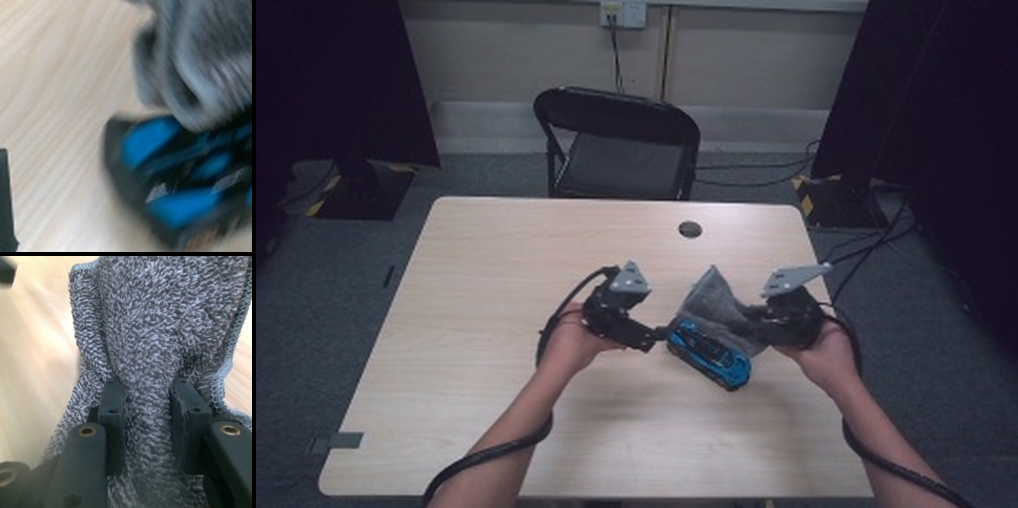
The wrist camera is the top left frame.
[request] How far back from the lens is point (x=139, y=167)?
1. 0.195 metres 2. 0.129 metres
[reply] 1
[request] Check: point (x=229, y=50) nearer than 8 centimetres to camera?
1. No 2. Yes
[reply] 1
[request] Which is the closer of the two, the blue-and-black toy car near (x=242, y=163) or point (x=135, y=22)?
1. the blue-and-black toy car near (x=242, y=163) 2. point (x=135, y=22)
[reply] 1
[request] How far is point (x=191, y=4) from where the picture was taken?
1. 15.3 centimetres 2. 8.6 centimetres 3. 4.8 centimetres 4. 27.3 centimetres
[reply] 1
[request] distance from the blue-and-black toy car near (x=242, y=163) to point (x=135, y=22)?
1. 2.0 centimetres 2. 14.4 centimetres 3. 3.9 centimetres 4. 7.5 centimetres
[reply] 2
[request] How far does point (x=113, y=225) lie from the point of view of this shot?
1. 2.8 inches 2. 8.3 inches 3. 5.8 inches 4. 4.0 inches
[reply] 2
